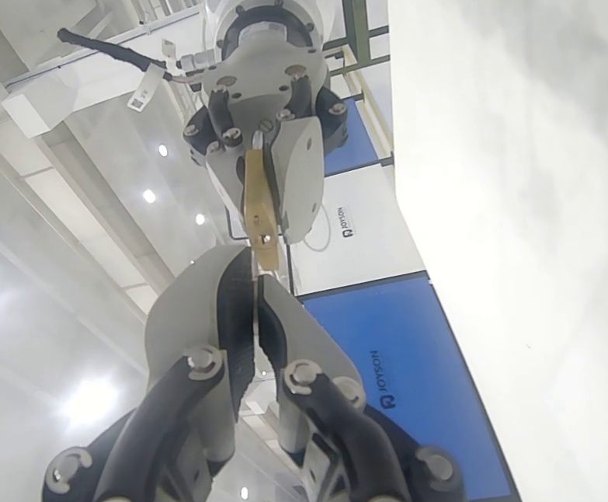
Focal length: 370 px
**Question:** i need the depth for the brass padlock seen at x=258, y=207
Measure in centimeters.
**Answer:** 15.0 cm

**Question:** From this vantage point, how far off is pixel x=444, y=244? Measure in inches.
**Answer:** 23.2 in

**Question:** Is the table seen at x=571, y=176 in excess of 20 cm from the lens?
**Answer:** yes

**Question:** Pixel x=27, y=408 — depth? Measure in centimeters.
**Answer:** 287.5 cm

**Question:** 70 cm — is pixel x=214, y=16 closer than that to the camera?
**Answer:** yes

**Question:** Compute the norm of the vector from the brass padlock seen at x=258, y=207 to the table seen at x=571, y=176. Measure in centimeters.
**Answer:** 23.5 cm

